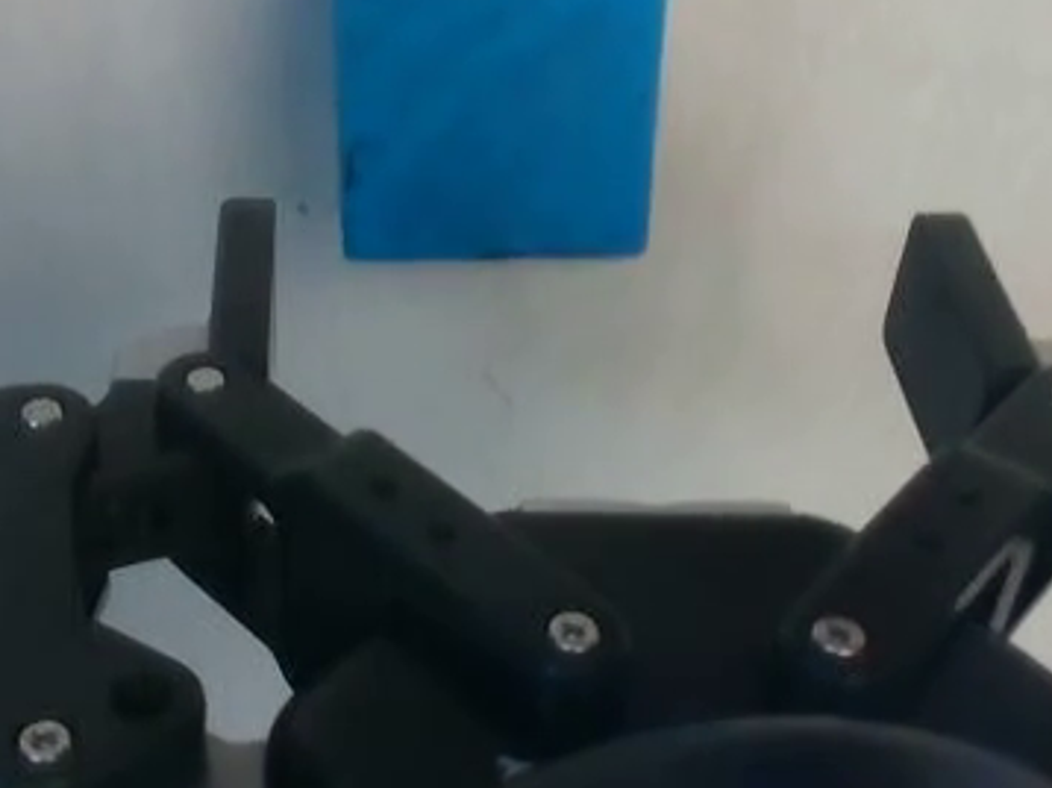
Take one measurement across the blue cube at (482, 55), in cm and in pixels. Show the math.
True span: about 4.8 cm
Edges: (334, 58), (663, 53)
Span in pixels = sqrt((663 - 334)^2 + (58 - 53)^2) = 329 px
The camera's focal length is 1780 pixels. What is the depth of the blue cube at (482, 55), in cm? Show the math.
Distance = focal length * true span / span in pixels = 1780 * 4.8 / 329 = 26.0 cm
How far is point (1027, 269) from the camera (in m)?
0.348
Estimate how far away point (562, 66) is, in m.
0.265
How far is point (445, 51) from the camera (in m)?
0.264
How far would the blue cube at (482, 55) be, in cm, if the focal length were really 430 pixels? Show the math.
Distance = focal length * true span / span in pixels = 430 * 4.8 / 329 = 6.3 cm
